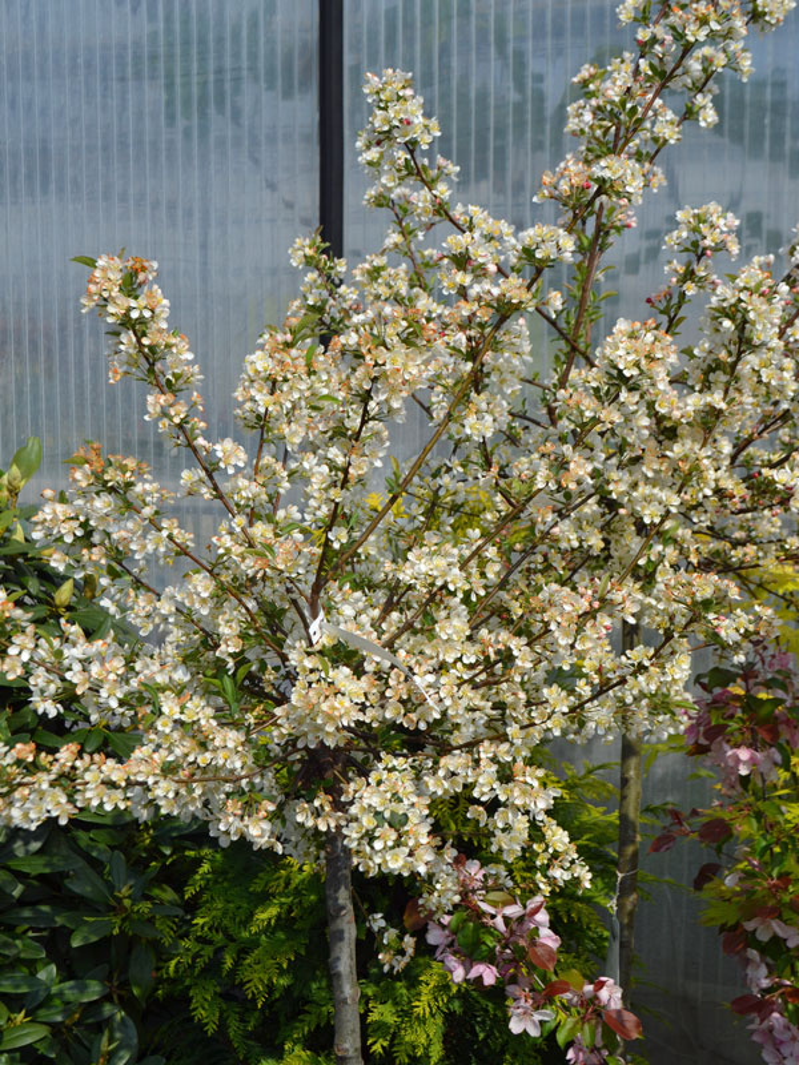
**Could a parallel gripper set to 0.01 m close around the tree trunk at [627, 838]?**
Nope

**Is the plastic tag on branch at [364, 647] nearer the camera than the tree trunk at [627, 838], or is it the reverse?**
plastic tag on branch

